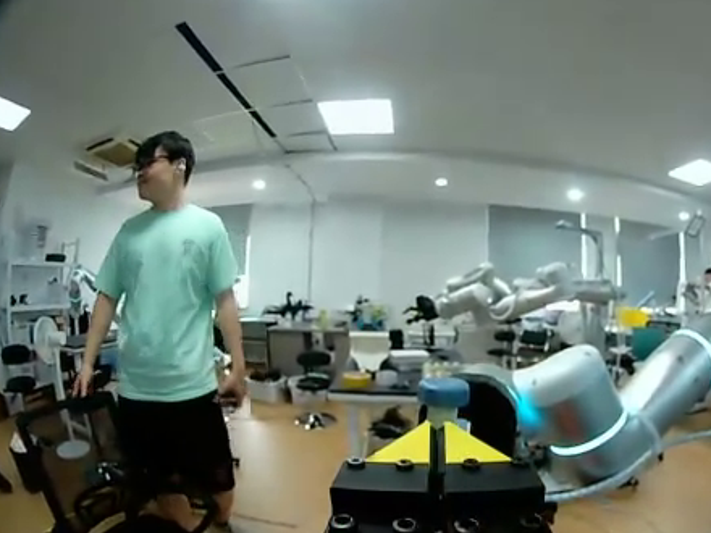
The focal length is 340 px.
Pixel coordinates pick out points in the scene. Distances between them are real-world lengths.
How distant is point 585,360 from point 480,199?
15.831ft

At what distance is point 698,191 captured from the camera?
2.80 meters

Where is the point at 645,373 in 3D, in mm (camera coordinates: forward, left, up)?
(298, -355, -130)

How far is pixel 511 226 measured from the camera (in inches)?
191.26

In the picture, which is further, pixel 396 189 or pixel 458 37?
pixel 396 189

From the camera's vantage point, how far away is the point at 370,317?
3.80 m

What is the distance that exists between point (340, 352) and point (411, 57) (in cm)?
303.3

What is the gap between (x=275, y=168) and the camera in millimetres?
3774

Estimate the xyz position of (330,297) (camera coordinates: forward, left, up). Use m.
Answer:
(4.980, 0.368, -0.450)

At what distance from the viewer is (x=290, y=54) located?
1.89 metres

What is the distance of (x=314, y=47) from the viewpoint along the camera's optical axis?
6.026ft

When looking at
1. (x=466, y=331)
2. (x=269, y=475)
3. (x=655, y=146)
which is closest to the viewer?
(x=269, y=475)

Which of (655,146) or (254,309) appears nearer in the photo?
(655,146)

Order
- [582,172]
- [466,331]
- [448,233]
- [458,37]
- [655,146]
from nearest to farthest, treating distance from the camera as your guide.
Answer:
1. [458,37]
2. [655,146]
3. [582,172]
4. [466,331]
5. [448,233]

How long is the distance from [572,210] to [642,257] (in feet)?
5.57

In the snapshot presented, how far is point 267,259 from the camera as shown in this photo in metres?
5.23

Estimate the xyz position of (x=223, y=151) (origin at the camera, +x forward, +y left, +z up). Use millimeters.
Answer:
(3424, 1485, 1258)

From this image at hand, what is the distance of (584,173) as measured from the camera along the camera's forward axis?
317.7cm

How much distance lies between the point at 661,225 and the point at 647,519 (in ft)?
18.92

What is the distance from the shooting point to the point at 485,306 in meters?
1.35

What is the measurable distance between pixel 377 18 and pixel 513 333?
3.73 m

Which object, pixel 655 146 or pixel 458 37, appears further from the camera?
pixel 655 146

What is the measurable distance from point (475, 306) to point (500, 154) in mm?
2585
